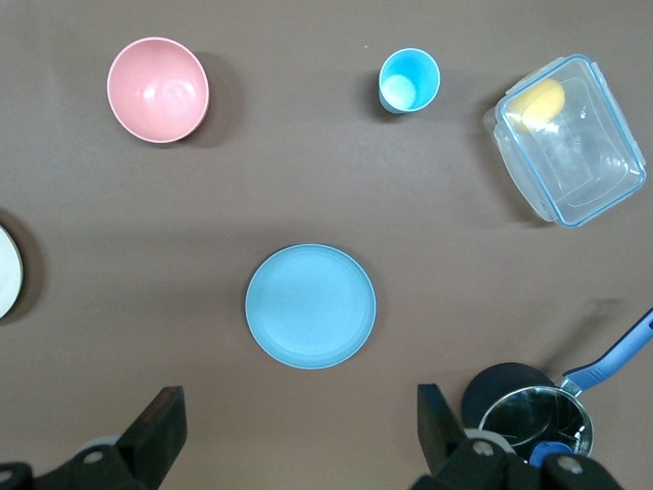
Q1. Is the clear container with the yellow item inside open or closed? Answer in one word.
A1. Closed

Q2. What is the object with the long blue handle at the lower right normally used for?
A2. It is normally used for cooking or heating food on a stove.

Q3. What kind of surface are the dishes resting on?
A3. A plain grey-brown surface

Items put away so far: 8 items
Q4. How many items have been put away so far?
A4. 8 items

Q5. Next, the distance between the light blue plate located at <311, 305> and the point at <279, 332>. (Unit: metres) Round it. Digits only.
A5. 0.07

